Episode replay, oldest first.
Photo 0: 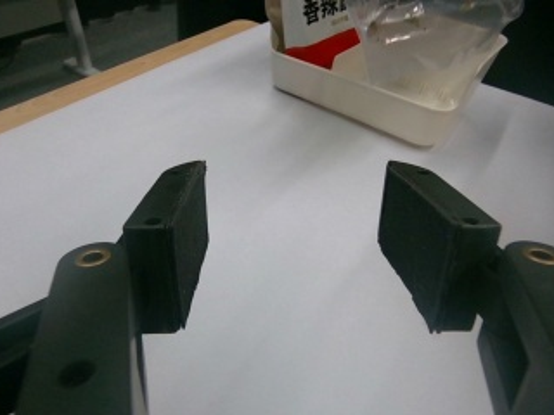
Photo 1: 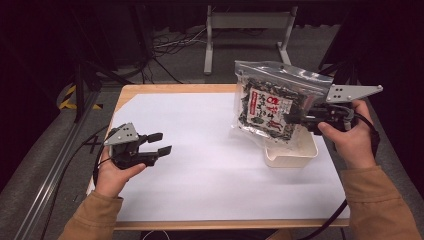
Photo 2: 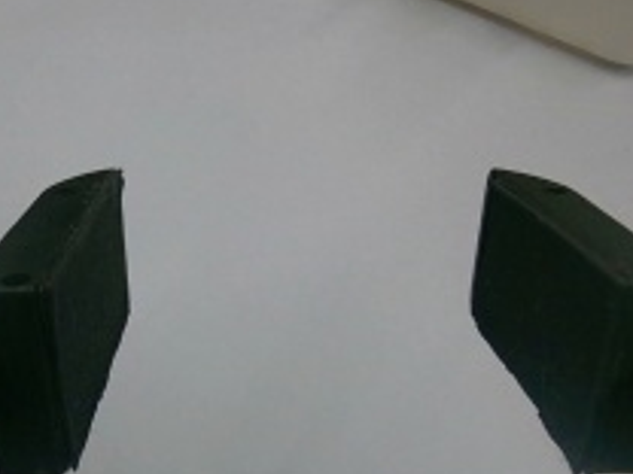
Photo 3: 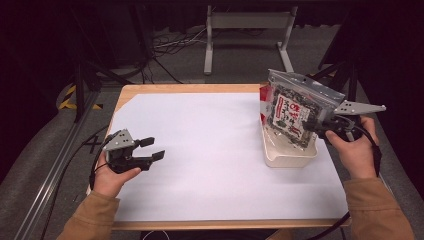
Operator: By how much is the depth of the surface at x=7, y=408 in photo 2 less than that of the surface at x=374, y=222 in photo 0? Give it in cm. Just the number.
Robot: 24.7
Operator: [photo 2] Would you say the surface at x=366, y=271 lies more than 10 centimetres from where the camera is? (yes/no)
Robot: yes
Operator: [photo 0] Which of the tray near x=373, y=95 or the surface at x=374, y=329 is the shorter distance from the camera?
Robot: surface at x=374, y=329
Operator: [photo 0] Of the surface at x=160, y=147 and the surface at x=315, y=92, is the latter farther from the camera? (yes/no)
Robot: yes
